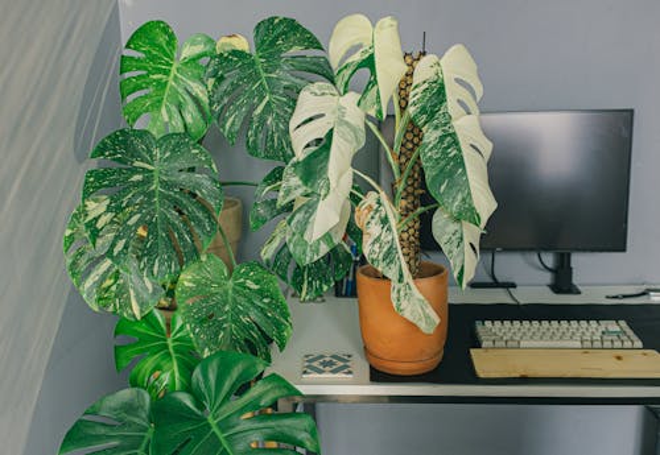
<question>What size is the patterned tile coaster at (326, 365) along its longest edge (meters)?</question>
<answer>Approximately 0.09 m</answer>
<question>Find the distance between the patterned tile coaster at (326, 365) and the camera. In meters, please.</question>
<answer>Approximately 1.87 m</answer>
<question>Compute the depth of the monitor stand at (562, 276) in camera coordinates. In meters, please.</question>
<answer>Approximately 2.24 m</answer>
